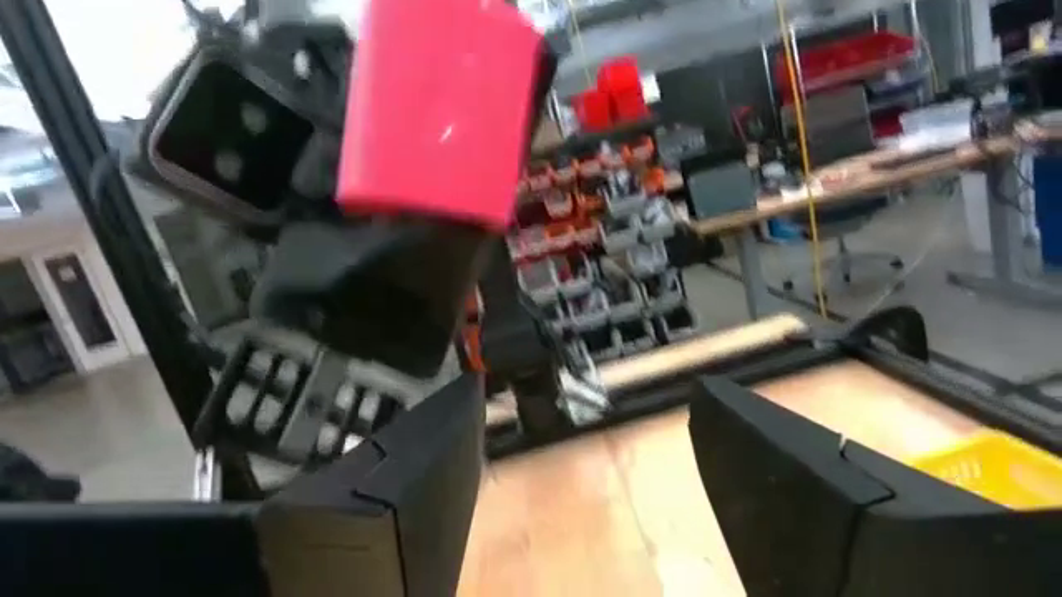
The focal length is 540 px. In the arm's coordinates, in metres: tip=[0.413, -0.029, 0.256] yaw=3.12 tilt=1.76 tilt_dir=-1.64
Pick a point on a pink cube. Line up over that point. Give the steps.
Pink cube: pixel (442, 101)
Spot straight below the gripper: (586, 392)
Error right in the picture ~ -0.012 m
Error up in the picture ~ -0.005 m (measured in the arm's xy plane; from this camera angle, the point appears above the landing spot)
Picture right, in the arm's axes = (cos(yaw), sin(yaw)) = (cos(3.12), sin(3.12)) = (-1.000, 0.022)
Picture up, in the arm's axes = (-sin(yaw), cos(yaw)) = (-0.022, -1.000)
Move = error right * picture right + error up * picture up = -0.012 * (-1.000, 0.022) + (-0.005) * (-0.022, -1.000) = (0.012, 0.005) m
New position = tip + move = (0.413, -0.029) + (0.012, 0.005) = (0.425, -0.024) m
Distance to move = sqrt(0.012**2 + 0.005**2) = 0.013 m
Lined up before the move (within 0.02 m)? 0.013 < 0.02, so yes
